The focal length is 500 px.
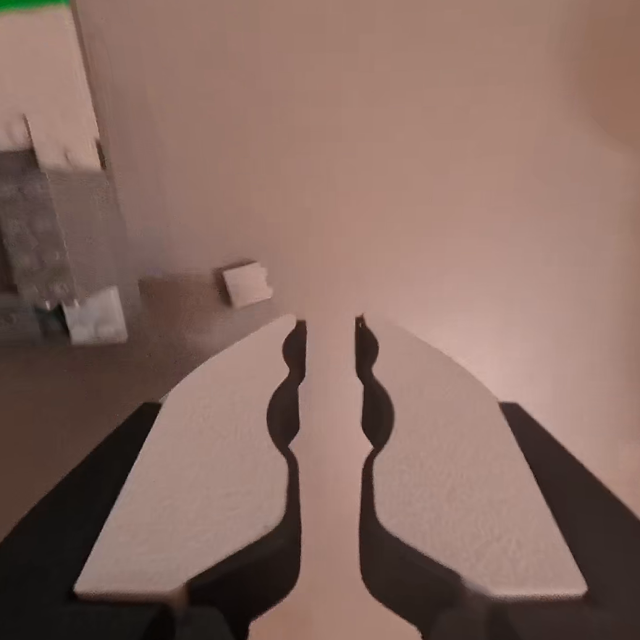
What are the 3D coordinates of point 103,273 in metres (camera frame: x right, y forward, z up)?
(-0.061, 0.143, 0.012)

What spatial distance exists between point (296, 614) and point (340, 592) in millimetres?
23

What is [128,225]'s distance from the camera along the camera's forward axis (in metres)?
0.213

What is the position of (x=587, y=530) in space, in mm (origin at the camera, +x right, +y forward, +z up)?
(38, 68, -30)

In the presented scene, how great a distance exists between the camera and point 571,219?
244 mm

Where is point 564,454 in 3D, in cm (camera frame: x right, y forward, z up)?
(4.1, 8.2, -2.3)

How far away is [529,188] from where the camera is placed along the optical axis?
0.790ft

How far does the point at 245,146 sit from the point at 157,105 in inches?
1.52

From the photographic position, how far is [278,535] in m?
0.069

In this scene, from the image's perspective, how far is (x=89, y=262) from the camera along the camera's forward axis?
0.138 meters

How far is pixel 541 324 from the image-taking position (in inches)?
9.57

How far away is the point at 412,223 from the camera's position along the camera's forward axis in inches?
9.14

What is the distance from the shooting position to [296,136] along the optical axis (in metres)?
0.224

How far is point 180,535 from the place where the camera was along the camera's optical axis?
0.069 meters

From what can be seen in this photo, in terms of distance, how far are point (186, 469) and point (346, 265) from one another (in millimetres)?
159
